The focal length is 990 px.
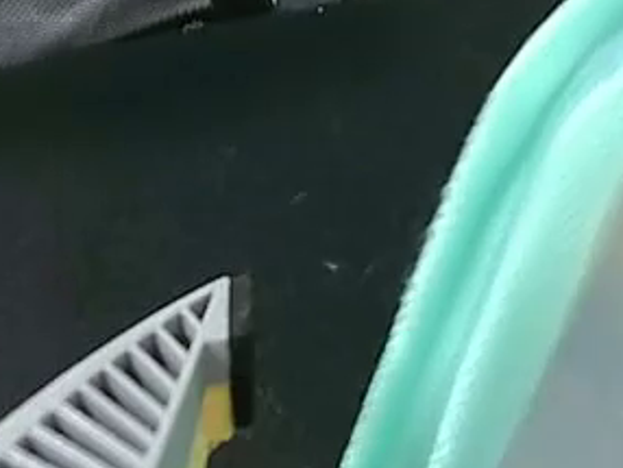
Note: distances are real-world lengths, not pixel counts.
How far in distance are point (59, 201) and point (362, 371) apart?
0.17 m

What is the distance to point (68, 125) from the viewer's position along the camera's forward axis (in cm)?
48.6

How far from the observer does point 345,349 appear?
1.223 feet

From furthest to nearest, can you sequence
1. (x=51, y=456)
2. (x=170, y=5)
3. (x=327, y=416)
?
(x=170, y=5) → (x=327, y=416) → (x=51, y=456)

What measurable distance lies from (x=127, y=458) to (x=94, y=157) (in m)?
0.38

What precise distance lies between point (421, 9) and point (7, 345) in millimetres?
264

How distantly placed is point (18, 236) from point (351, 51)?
18.5cm

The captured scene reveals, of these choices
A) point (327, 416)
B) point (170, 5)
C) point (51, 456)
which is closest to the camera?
point (51, 456)

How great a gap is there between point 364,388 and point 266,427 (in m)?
0.04

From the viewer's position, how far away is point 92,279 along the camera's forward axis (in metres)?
0.41

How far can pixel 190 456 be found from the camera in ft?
0.36

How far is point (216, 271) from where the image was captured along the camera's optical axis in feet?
1.34

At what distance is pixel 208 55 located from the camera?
50.8 centimetres

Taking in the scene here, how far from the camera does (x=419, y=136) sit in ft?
1.46

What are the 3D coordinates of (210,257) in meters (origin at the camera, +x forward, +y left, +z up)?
(0.413, 0.042, -0.010)

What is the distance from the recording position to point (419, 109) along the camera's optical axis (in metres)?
0.46

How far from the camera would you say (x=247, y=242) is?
0.42 meters

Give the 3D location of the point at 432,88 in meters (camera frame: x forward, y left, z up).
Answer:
(0.465, -0.057, 0.069)

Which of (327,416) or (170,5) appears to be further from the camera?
(170,5)

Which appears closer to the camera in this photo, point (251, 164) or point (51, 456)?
point (51, 456)

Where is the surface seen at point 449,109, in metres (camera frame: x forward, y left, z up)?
(0.453, -0.064, 0.057)

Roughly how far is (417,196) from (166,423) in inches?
12.78
